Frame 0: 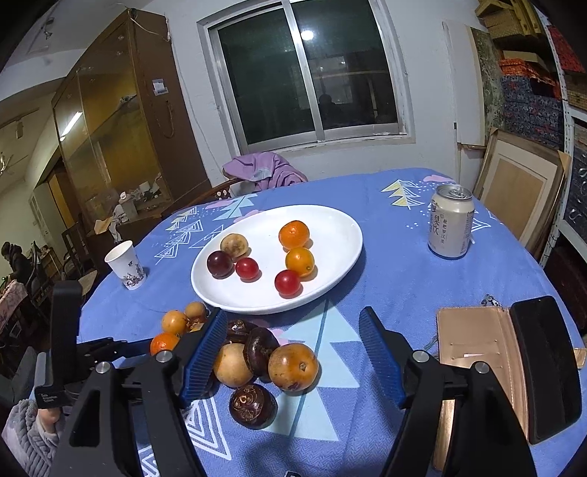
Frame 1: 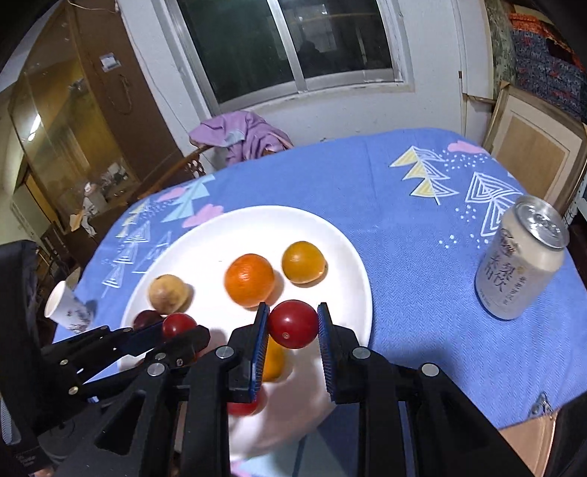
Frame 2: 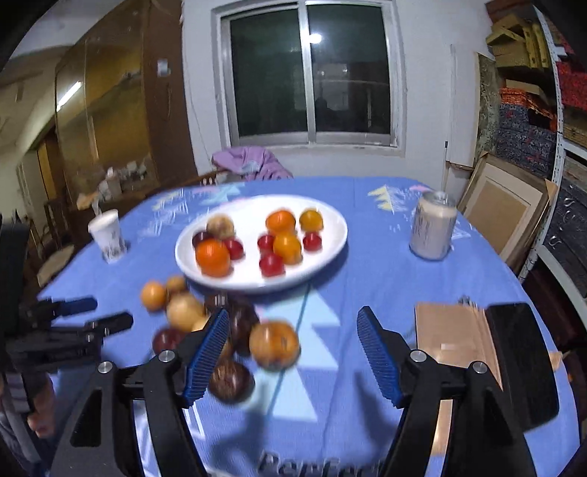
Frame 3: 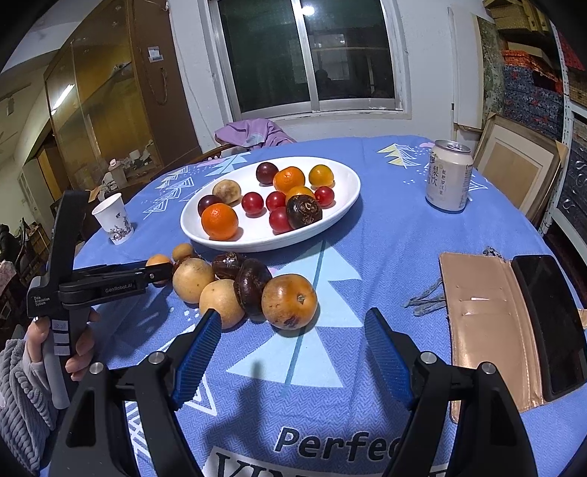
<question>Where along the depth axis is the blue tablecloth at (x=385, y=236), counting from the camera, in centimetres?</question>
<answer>24.9 cm</answer>
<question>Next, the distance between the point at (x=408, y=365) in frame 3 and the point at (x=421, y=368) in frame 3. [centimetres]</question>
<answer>0.5 cm</answer>
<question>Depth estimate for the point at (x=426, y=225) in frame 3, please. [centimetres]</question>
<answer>25.1 cm</answer>
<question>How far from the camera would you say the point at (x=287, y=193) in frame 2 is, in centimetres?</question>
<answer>54.5 cm</answer>
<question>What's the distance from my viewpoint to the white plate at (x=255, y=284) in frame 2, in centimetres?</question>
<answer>23.0 cm</answer>
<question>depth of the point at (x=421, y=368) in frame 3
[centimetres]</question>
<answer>6.3 cm</answer>
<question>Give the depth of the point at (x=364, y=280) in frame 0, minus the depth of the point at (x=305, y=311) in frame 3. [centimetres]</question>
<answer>11.8 cm</answer>
